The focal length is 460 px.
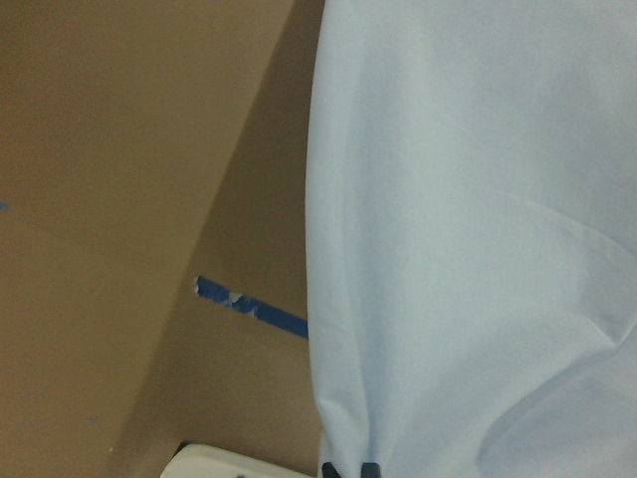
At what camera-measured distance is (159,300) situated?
255 mm

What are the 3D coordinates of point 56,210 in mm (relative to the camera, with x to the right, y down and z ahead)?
(-137, -16, 242)

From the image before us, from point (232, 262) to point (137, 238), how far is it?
0.052 meters

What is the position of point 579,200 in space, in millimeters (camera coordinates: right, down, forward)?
(170, -27, 301)

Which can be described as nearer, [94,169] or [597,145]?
[94,169]

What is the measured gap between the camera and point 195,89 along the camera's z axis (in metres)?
0.247

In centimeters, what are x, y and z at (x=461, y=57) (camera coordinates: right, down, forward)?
(8.6, -11.1, 27.9)

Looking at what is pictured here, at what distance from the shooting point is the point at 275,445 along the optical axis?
0.274 meters

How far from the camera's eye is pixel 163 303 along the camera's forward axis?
25.6 cm

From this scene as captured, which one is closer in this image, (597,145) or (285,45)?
(285,45)

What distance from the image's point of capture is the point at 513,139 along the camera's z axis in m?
0.292

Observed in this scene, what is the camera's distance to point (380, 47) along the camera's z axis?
264 millimetres

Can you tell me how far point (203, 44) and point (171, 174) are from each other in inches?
2.80

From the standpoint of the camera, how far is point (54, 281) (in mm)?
246

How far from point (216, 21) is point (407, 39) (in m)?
0.108

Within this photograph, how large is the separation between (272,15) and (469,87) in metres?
0.124

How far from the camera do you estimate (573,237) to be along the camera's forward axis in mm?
298

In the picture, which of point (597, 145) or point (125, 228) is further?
point (597, 145)

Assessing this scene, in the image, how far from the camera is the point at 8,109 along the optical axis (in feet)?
0.762

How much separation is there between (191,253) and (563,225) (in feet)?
0.761

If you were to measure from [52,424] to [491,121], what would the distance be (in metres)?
0.310
